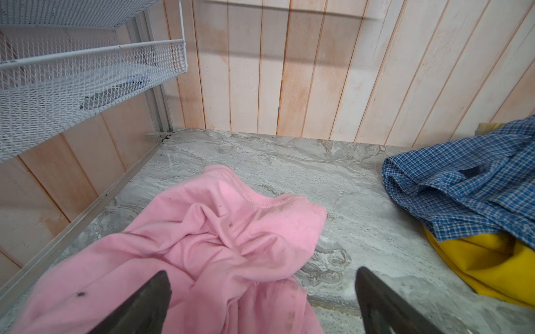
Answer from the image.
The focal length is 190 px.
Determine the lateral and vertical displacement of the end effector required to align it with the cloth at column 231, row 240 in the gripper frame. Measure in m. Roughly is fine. left by 0.03 and down by 0.06
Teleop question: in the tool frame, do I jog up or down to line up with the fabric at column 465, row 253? down
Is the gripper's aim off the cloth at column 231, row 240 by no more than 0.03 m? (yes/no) no
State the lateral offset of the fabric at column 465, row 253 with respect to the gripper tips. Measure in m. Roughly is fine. right by 0.23
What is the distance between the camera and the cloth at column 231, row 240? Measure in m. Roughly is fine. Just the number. 0.19
